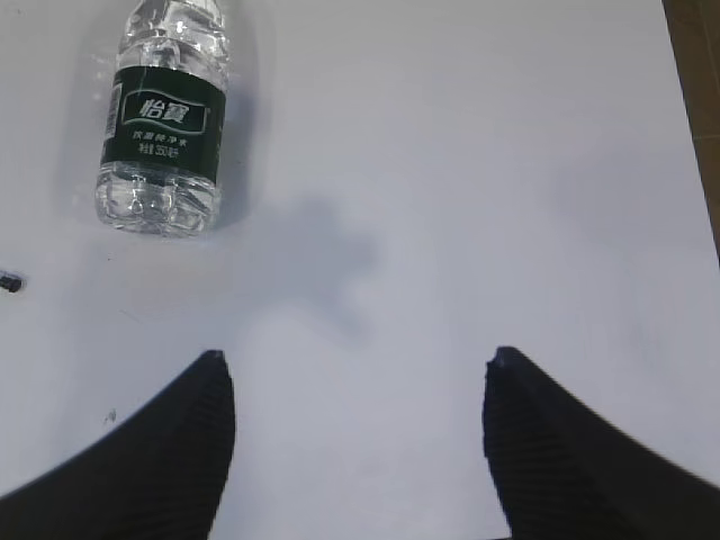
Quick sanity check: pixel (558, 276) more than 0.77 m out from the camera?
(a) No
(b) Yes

a

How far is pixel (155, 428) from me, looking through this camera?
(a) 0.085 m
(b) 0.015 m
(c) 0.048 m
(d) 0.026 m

a

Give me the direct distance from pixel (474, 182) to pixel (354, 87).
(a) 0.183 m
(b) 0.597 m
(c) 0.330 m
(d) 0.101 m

d

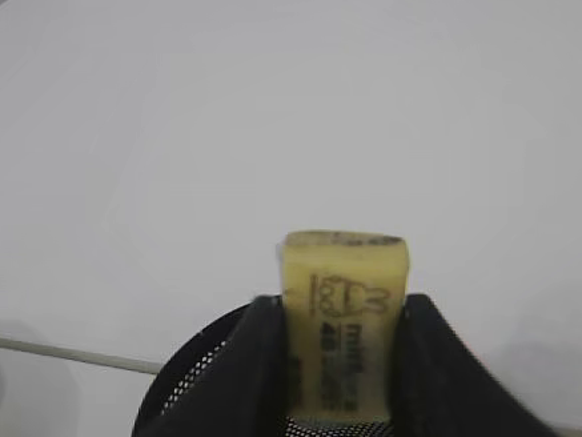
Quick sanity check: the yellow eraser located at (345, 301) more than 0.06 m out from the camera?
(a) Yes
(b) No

a

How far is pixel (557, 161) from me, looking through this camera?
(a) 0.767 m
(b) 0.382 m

b

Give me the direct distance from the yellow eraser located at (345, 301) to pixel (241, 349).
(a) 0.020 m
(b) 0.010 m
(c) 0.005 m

a

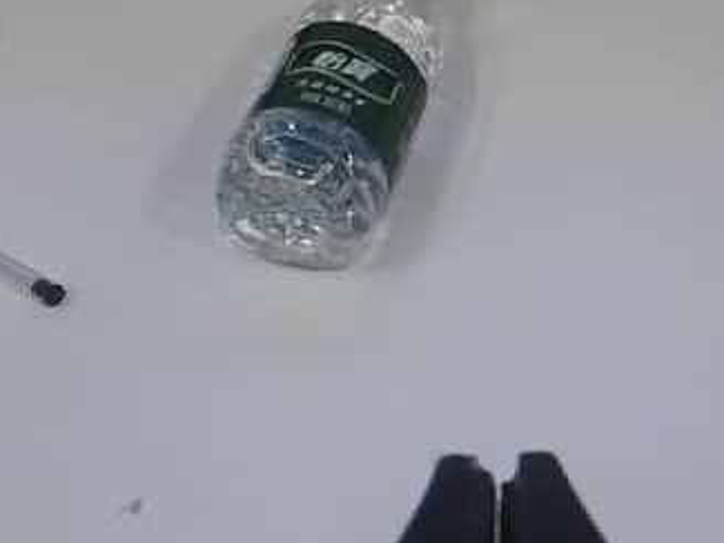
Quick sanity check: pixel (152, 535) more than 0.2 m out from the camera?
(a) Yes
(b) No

a

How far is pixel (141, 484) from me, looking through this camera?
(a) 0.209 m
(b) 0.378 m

b

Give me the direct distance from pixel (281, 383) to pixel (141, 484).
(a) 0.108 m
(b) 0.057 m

b

